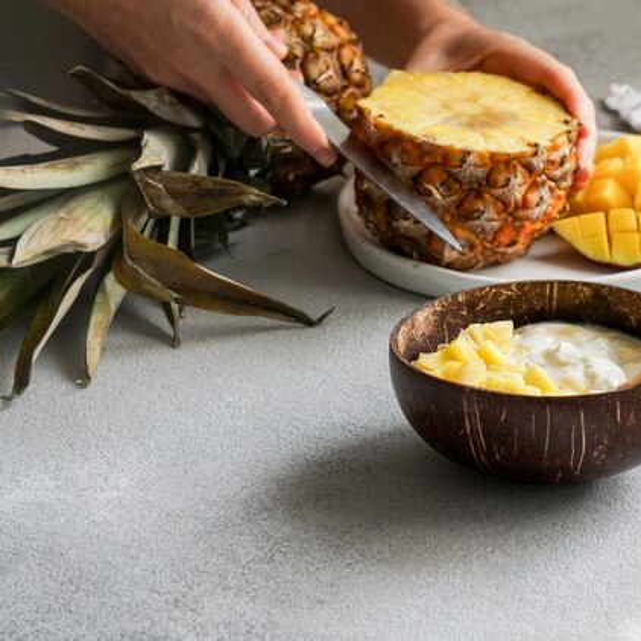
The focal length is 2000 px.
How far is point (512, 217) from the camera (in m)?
1.142
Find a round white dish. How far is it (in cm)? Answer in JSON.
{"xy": [532, 263], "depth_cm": 119.1}
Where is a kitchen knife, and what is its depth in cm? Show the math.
Location: (374, 166)
Edges: (295, 84), (461, 249)
Apparent span = sqrt((461 - 295)^2 + (249 - 84)^2) = 234 px
Physical span ≈ 13.3 cm
Depth = focal length * physical span / apparent span = 2000 * 13.3 / 234 = 113.7 cm
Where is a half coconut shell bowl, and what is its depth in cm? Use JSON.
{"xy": [547, 418], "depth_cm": 91.4}
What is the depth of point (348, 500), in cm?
96.7
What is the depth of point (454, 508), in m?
0.960
